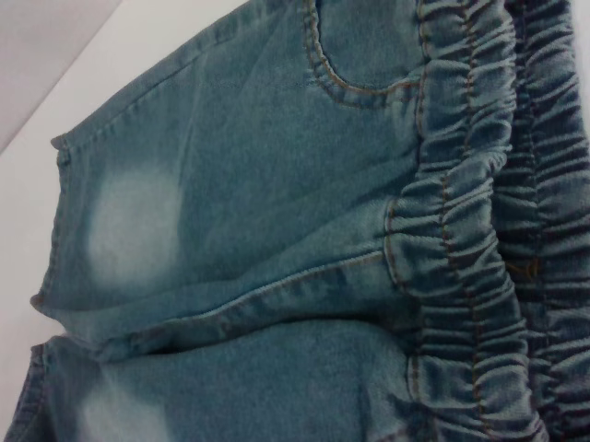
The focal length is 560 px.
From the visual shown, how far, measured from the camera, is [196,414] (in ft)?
1.06

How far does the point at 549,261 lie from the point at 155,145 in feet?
1.06

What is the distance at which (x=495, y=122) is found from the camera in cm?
21.9

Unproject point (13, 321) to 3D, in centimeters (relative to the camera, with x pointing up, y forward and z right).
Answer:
(-11.8, 66.5, -33.8)

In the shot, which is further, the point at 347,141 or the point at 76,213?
the point at 76,213

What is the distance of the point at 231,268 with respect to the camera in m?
0.35

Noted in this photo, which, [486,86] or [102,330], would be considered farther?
[102,330]

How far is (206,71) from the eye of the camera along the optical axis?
0.40 m

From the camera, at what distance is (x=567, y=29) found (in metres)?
0.22

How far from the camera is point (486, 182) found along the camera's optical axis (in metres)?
0.21

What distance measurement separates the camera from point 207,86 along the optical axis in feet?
1.31

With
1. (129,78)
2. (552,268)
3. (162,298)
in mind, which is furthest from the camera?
(129,78)

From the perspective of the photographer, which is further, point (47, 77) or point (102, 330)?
point (47, 77)

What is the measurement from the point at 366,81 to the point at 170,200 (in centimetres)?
19.9

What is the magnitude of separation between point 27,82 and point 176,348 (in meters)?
0.44

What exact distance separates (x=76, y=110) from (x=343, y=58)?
0.39 m

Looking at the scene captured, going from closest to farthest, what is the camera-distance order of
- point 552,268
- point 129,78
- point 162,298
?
point 552,268 → point 162,298 → point 129,78

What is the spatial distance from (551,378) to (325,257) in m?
0.10

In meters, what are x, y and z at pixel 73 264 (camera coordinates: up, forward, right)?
(-0.041, 0.544, -0.219)

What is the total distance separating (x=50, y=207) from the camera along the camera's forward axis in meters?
0.62

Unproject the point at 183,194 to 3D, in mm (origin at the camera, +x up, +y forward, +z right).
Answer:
(20, 411, -86)

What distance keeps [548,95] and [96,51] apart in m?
0.48

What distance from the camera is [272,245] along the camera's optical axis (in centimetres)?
31.8
